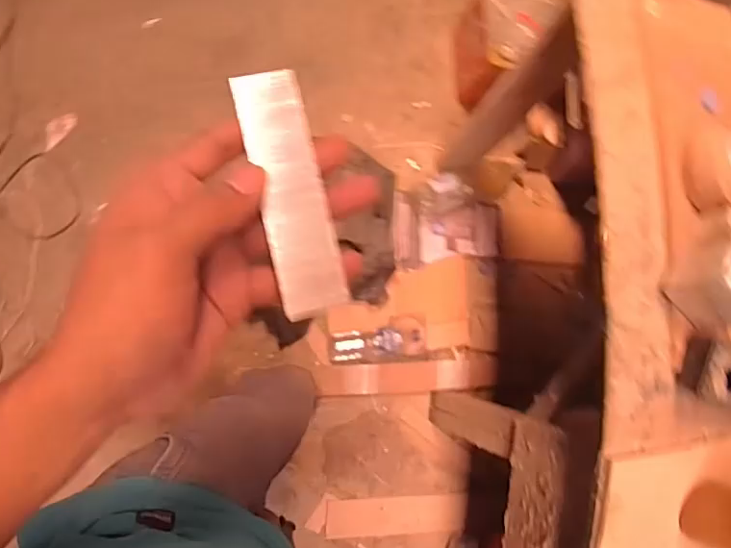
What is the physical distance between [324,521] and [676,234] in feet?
3.341

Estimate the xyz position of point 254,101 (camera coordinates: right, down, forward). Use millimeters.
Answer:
(-50, -81, 264)

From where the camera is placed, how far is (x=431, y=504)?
4.559 ft

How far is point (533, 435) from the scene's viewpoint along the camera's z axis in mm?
906

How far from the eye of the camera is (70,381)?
208mm

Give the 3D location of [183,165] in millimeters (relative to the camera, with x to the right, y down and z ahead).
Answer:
(-79, -48, 248)

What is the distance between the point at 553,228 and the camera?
1491mm

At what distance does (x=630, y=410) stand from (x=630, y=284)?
0.497 ft

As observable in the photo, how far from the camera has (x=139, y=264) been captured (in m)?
0.210

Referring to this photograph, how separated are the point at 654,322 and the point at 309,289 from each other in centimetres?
58.4

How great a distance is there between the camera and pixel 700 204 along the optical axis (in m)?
0.673

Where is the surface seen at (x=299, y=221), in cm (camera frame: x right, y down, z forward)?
(-2.9, -2.3, 26.0)

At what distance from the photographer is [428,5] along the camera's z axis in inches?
59.73

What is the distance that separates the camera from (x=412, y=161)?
1.428 m

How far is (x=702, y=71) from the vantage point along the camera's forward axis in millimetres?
703
